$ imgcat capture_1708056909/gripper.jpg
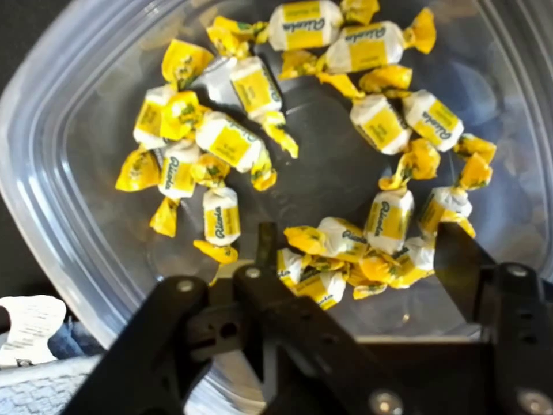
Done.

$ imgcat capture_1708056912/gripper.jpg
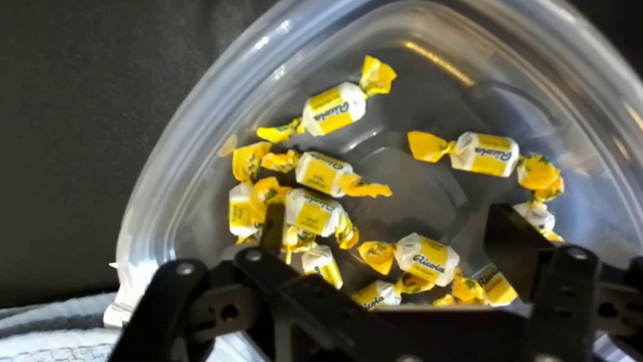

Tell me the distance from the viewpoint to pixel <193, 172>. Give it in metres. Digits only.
0.178
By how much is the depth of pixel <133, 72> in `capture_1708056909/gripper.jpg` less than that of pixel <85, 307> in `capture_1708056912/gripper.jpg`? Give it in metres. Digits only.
0.039
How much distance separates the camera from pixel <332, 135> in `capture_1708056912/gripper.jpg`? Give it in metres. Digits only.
0.171
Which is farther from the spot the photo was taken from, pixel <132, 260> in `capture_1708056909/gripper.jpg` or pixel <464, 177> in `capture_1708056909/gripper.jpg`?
pixel <132, 260> in `capture_1708056909/gripper.jpg`
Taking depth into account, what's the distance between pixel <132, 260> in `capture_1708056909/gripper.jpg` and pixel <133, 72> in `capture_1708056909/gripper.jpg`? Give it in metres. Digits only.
0.084
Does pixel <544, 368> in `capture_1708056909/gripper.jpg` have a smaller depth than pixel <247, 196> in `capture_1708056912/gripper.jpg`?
yes
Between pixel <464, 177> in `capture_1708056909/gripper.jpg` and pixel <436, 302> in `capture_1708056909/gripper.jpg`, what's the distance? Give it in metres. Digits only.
0.062
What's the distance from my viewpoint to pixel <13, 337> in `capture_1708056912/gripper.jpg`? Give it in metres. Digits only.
0.202
